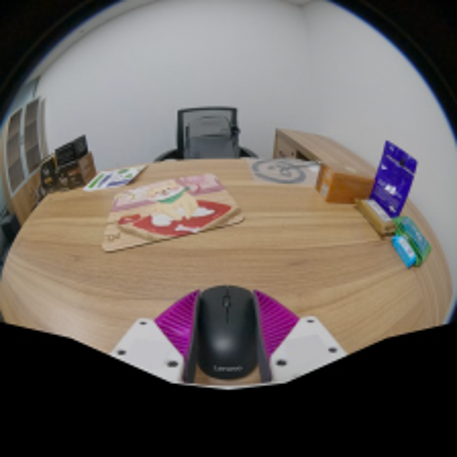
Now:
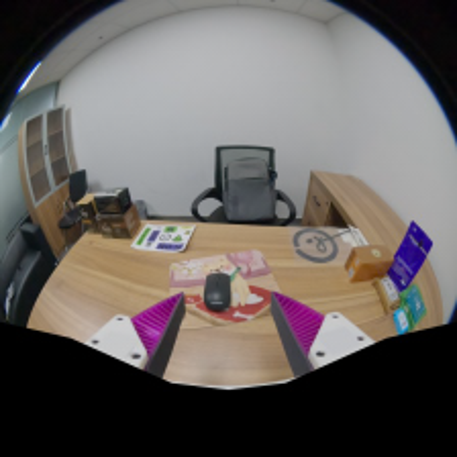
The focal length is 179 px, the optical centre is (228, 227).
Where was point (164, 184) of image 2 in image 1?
[129, 157]
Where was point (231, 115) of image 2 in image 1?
[195, 83]
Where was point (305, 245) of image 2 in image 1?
[266, 171]
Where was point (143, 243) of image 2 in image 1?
[95, 186]
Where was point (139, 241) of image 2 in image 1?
[92, 185]
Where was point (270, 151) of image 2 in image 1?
[233, 111]
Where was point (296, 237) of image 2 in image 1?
[256, 165]
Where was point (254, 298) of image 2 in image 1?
[202, 211]
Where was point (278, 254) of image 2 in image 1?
[234, 176]
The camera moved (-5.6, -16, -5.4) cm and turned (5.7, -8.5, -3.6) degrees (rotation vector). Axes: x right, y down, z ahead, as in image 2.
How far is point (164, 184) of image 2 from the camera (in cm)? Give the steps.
Same point in image 1: (129, 157)
Lens distortion: too large to triangulate
Depth by eye ≈ 178.7 cm
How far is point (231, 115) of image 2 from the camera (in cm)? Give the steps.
Same point in image 1: (195, 83)
Lens distortion: too large to triangulate
Depth by eye ≈ 134.7 cm
